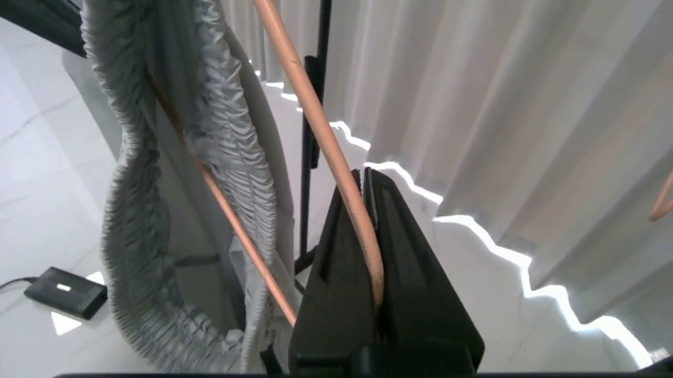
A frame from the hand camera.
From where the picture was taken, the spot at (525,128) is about 1.06 metres away.
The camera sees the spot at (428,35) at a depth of 1.17 metres.
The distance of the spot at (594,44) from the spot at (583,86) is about 0.10 metres.
